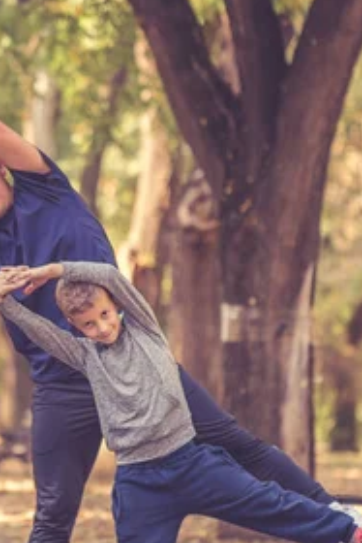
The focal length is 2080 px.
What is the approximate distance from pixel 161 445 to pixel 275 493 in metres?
0.47

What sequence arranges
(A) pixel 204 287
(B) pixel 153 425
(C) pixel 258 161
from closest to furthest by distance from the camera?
1. (B) pixel 153 425
2. (C) pixel 258 161
3. (A) pixel 204 287

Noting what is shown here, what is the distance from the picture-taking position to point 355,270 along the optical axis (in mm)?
34597

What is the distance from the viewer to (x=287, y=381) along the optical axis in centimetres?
1527

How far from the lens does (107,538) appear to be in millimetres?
16808

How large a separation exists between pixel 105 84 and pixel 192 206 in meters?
5.52

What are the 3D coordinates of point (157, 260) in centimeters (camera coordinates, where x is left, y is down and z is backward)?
(25, -12, -2267)

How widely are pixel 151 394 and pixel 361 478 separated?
763 inches

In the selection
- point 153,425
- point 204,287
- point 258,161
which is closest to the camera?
point 153,425

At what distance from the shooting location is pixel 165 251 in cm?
2286

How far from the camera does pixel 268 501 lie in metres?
7.81

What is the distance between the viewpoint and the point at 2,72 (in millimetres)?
27411

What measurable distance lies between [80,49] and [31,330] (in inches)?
548

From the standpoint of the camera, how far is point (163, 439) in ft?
25.7

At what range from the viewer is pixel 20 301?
320 inches

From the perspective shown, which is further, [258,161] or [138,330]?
[258,161]

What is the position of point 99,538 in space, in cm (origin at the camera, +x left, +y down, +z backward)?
(66, 216, -1682)

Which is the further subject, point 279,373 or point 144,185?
point 144,185

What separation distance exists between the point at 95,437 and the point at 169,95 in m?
7.08

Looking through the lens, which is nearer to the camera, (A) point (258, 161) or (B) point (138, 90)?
(A) point (258, 161)

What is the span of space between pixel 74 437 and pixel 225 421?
1.99ft

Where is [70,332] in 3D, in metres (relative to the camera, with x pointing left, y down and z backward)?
(0.43, 0.24, -8.11)

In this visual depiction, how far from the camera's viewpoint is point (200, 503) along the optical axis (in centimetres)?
787
